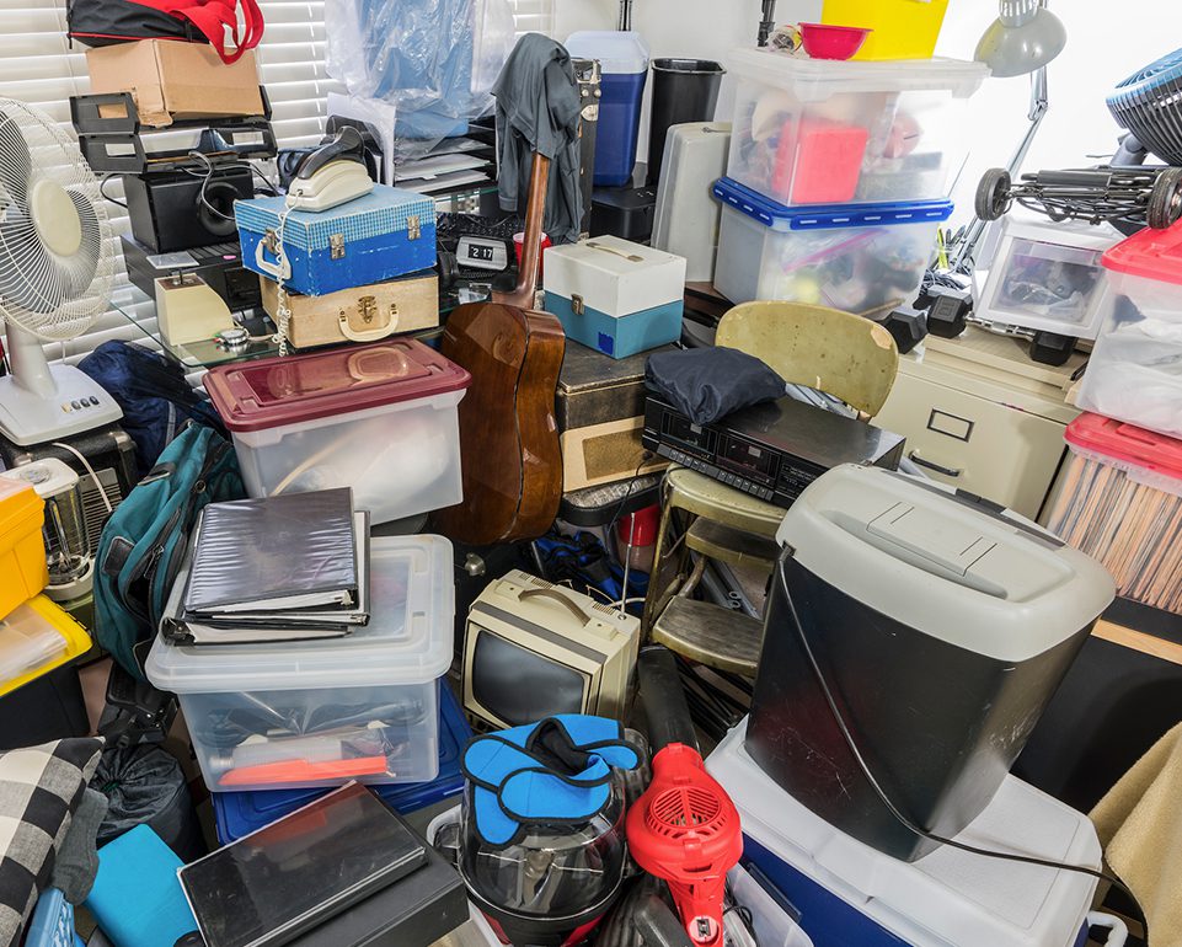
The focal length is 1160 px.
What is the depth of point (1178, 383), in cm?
176.0
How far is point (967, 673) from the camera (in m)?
1.404
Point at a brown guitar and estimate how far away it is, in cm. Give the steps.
Position in the image: (509, 405)
Endpoints: (498, 541), (535, 154)
Apparent span = sqrt((535 - 498)^2 + (541 - 154)^2) = 389 px
Actual span: about 71.7 cm
Depth = focal length * actual span / apparent span = 1160 * 71.7 / 389 = 213.8 cm
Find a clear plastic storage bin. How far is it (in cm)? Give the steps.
Position in the image: (327, 686)
Endpoints: (194, 750), (453, 627)
Apparent span = sqrt((453 - 194)^2 + (750 - 627)^2) = 287 px
Actual span: about 43.5 cm
Depth = focal length * actual span / apparent span = 1160 * 43.5 / 287 = 175.8 cm
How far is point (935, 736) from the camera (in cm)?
146.4
